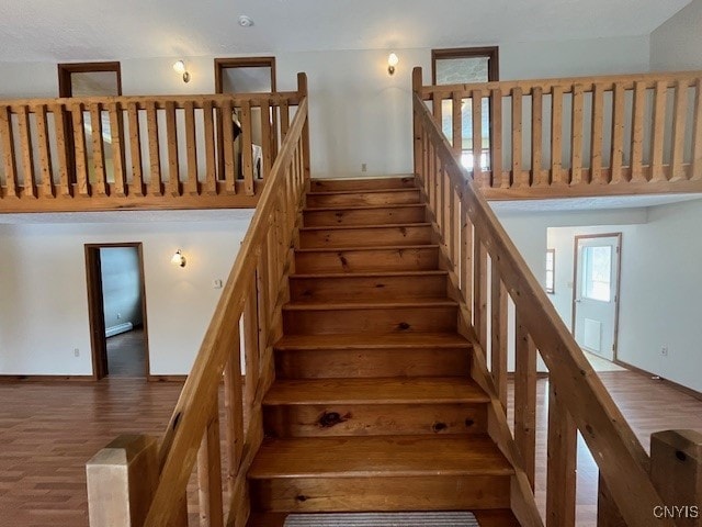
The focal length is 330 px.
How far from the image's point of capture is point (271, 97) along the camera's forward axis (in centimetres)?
302

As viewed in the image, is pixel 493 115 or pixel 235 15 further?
pixel 235 15

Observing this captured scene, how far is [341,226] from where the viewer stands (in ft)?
8.96

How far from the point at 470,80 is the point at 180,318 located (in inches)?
212

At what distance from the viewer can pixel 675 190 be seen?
287 centimetres

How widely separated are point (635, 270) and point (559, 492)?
472cm

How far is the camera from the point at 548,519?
1.14m

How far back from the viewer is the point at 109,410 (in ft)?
12.1

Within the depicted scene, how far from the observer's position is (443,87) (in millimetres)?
2912

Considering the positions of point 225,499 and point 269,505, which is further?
point 225,499

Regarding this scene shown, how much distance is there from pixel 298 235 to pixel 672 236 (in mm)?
4453

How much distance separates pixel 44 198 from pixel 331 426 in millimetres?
3413

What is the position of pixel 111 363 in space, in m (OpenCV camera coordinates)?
(-3.99, 1.67, 5.41)

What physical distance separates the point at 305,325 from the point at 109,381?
419cm

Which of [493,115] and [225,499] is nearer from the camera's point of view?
[225,499]

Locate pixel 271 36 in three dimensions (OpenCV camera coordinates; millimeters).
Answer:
(-958, -2728, 3916)

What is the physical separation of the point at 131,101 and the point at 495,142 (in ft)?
10.8

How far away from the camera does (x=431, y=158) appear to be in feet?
9.11

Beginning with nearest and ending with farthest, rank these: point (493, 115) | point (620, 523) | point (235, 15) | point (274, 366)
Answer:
point (620, 523), point (274, 366), point (493, 115), point (235, 15)

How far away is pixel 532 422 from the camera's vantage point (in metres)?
1.27

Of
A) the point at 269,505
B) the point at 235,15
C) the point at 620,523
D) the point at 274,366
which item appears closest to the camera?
the point at 620,523

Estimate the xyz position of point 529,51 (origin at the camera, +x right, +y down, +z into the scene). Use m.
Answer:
(2.29, -2.73, 4.18)

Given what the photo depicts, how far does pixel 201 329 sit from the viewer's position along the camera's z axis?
176 inches
